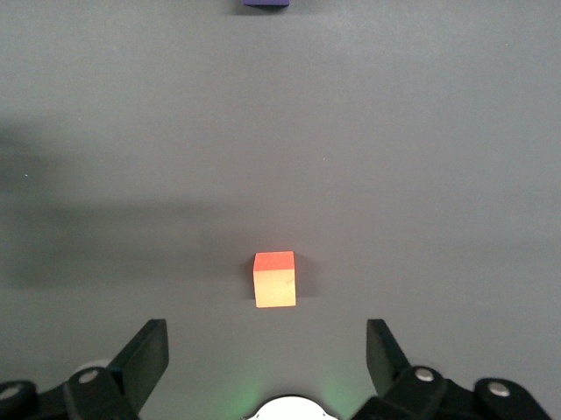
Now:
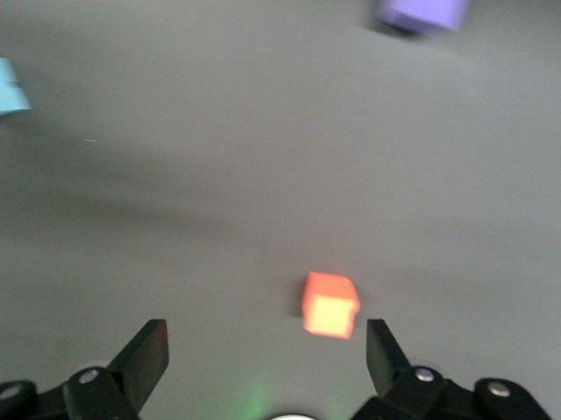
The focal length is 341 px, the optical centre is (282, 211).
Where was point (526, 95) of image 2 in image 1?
[404, 35]
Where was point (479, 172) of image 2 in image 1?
[385, 120]
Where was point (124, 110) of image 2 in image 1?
[50, 144]
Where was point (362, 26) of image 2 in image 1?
[230, 14]
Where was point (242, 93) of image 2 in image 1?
[143, 102]
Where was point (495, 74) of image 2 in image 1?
[367, 24]
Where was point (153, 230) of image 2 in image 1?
[105, 245]
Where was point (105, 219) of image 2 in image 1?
[62, 244]
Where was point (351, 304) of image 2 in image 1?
[294, 273]
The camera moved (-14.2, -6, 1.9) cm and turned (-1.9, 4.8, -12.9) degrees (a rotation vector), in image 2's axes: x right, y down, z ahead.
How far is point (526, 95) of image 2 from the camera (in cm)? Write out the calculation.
Match in image 1: (404, 35)
Lens distortion: small
With the camera's turn undone = (404, 35) rotated by (1.9, -4.8, 12.9) degrees = (411, 54)
Parallax in x = 411 - 526 = -115 px
Pixels from centre = 411 - 282 = 129 px
Depth = (focal length * move right - pixels from centre * move ahead) / parallax = (341 * (-14.2) - 129 * 1.9) / (-115) = (-4842.2 - 245.1) / (-115) = -5087.3 / (-115) = 44.2 cm
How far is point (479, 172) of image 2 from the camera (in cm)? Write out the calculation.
Match in image 1: (385, 120)
Lens distortion: small
With the camera's turn undone = (385, 120) rotated by (1.9, -4.8, 12.9) degrees = (374, 132)
Parallax in x = 374 - 479 = -105 px
Pixels from centre = 374 - 282 = 92 px
Depth = (focal length * move right - pixels from centre * move ahead) / parallax = (341 * (-14.2) - 92 * 1.9) / (-105) = (-4842.2 - 174.8) / (-105) = -5017 / (-105) = 47.8 cm
